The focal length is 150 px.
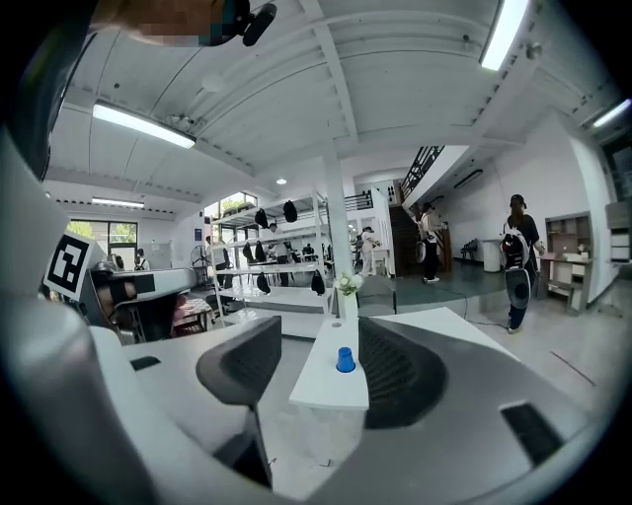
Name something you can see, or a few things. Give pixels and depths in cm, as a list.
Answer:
- blue cup (345, 360): 45.4 cm
- counter (326, 386): 38.8 cm

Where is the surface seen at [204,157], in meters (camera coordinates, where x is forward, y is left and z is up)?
(1.749, 1.760, 1.395)

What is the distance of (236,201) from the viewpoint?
5271 millimetres

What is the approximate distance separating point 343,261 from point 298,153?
6.223 feet

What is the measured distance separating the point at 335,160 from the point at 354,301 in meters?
2.003

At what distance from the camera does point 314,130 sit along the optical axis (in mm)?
1820

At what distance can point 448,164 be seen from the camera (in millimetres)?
2213

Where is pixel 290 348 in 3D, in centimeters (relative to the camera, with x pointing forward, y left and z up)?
(168.9, 36.8, -129.7)

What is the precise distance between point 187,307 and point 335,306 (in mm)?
2051

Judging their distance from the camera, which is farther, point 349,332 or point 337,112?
point 337,112

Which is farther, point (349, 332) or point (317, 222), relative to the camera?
point (317, 222)

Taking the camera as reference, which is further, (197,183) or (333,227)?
(197,183)

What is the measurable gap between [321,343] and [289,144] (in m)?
2.586

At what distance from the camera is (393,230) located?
12.071ft

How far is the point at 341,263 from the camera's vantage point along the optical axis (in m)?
2.037

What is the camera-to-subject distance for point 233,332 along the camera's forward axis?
0.066 metres

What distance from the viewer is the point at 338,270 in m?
2.054

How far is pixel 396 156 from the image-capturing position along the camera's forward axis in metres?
4.023
